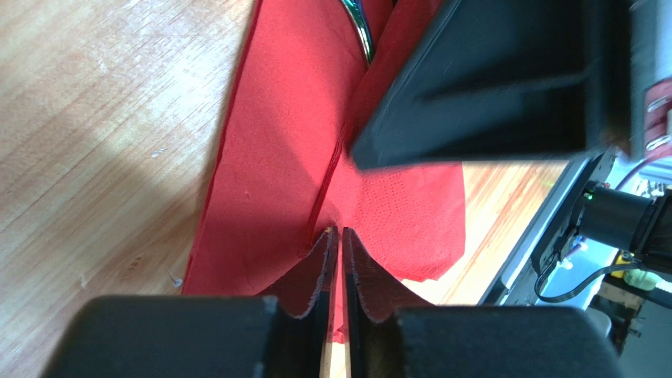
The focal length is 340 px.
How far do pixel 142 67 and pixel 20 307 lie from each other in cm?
6.9

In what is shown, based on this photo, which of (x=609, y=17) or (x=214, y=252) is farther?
(x=214, y=252)

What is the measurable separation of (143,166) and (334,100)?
6.8 centimetres

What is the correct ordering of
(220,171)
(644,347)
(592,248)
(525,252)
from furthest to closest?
(644,347)
(592,248)
(525,252)
(220,171)

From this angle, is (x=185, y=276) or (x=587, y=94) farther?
(x=185, y=276)

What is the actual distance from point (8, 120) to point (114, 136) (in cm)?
2.0

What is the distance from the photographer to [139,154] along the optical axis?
0.094m

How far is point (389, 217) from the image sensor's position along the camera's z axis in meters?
0.172

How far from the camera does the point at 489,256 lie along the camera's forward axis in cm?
29.2

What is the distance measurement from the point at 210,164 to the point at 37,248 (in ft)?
0.158

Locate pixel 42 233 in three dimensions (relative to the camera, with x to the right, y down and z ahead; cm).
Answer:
(-7.6, 1.0, 8.5)

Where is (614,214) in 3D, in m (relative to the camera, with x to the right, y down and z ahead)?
(0.295, 0.024, 0.363)

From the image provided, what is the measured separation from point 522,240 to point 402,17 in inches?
11.18

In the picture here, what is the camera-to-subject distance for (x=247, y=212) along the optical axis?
4.69 inches

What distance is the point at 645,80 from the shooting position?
0.077 meters

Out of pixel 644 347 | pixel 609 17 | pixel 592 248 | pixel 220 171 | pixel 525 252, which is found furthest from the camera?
pixel 644 347

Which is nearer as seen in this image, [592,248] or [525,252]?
[525,252]

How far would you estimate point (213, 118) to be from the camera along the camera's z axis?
0.342 feet

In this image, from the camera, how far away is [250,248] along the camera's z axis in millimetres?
124

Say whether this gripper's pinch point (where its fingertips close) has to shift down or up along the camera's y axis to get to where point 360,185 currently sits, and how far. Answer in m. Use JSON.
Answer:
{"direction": "up", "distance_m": 0.022}

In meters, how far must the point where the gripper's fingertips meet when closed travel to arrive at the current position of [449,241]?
0.099

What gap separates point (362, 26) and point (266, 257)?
0.093 meters

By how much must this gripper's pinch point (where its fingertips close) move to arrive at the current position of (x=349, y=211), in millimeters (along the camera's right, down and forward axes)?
(5, -11, 2)

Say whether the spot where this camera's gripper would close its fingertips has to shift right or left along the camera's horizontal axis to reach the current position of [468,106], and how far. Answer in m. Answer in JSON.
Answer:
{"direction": "right", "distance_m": 0.043}

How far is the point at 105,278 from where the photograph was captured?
0.323 ft

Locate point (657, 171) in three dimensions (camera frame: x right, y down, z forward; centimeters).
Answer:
(42.7, -2.8, 45.5)

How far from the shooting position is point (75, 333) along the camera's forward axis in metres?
0.031
